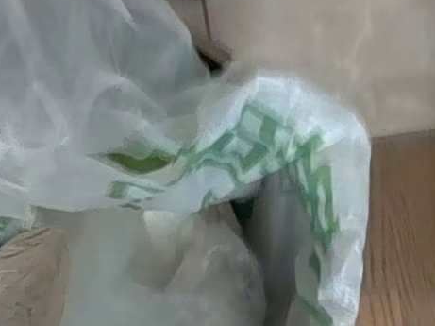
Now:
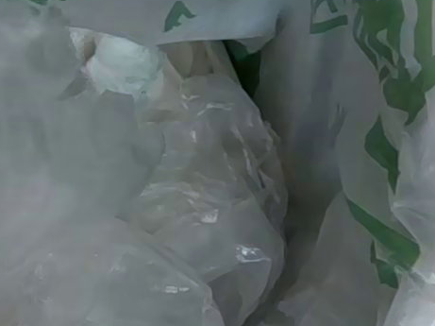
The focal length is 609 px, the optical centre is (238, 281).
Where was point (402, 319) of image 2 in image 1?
out of view
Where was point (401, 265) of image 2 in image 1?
out of view
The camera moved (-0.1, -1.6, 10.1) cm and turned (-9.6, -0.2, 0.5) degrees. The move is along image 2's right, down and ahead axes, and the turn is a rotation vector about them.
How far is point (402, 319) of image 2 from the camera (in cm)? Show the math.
Match in image 1: out of view, so can't triangulate
Depth ≈ 12.5 cm
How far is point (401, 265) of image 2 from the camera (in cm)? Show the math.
Match in image 1: out of view, so can't triangulate
Depth ≈ 12.5 cm
